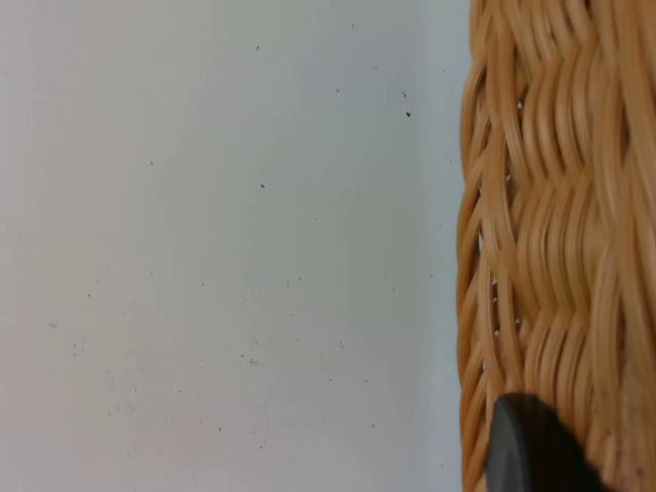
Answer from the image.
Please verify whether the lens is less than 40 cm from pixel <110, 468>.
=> Yes
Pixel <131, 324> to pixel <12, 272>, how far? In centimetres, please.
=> 5.0
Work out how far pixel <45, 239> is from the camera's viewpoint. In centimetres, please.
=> 25.6
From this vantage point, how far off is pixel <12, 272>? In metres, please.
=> 0.249
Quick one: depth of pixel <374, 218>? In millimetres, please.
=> 330
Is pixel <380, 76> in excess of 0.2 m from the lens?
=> Yes
